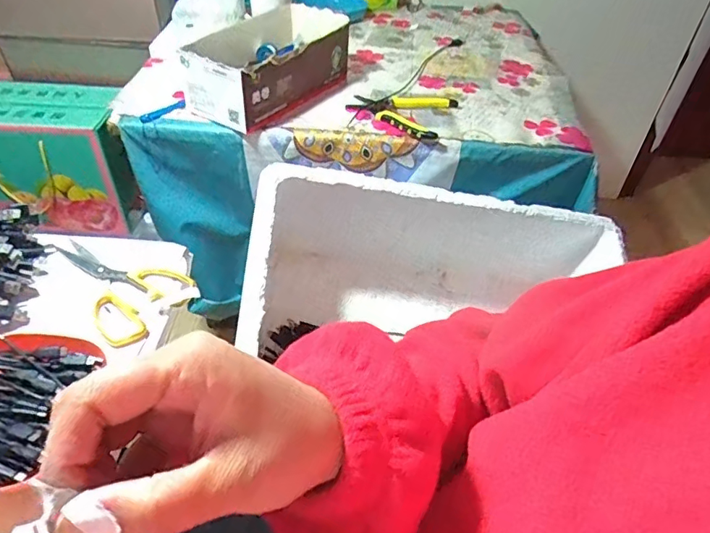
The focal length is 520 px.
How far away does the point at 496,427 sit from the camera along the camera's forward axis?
0.911 feet

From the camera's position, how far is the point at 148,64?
885 millimetres

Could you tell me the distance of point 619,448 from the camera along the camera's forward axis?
22.1 centimetres

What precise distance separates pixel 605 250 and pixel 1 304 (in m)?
0.760

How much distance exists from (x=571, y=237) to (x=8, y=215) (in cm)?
72.5

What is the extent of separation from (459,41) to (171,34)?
53.3cm

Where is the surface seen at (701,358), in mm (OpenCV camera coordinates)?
(145, 38, 216)

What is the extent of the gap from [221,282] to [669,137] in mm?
1380

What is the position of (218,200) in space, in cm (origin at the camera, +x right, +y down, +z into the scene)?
(-22.5, -10.9, 85.2)

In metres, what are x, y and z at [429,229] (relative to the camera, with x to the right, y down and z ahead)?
(0.110, -0.055, 0.764)

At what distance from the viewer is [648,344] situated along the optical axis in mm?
234

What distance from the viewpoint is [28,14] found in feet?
3.010

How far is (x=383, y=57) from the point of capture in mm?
940

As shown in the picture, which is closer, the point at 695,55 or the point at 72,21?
the point at 72,21

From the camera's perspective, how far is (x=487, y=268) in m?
0.832

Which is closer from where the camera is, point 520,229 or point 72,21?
point 520,229

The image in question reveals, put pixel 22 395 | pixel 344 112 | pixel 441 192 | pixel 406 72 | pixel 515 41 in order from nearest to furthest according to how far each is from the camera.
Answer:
pixel 22 395 → pixel 441 192 → pixel 344 112 → pixel 406 72 → pixel 515 41

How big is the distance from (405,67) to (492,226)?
0.357 m

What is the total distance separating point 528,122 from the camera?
0.804 meters

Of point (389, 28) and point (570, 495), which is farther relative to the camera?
point (389, 28)

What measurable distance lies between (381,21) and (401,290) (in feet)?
1.890

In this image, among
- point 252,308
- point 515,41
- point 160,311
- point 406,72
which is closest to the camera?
point 160,311

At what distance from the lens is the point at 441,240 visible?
78.5 centimetres
